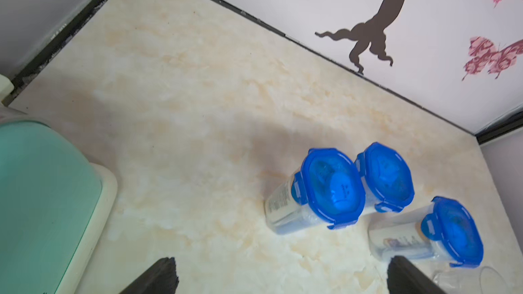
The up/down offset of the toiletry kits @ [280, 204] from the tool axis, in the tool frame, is 11 centimeters down.
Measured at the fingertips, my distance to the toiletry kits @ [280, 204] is 21 centimeters.
